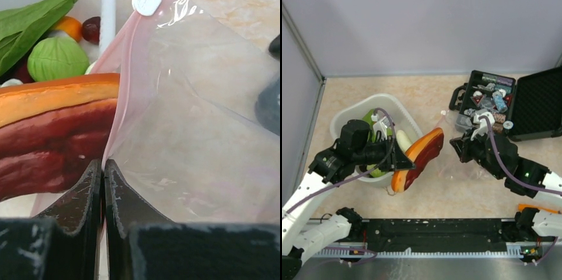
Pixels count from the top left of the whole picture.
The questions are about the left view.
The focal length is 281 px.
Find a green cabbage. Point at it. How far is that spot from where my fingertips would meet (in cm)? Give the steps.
Where the fingertips would meet: pixel (103, 165), depth ≈ 14.9 cm
Green cabbage: pixel (57, 59), depth ≈ 42.6 cm
Ahead = object depth - fingertip depth = 42.6 - 14.9 = 27.7 cm
Right of the fingertips ≈ -7.8 cm
Down from the fingertips ≈ -12.3 cm
Total distance = sqrt(ahead^2 + right^2 + down^2) = sqrt(27.7^2 + (-7.8)^2 + (-12.3)^2) = 31.3 cm
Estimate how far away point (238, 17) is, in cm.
47.6
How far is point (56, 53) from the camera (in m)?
0.43
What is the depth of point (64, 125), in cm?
18.3
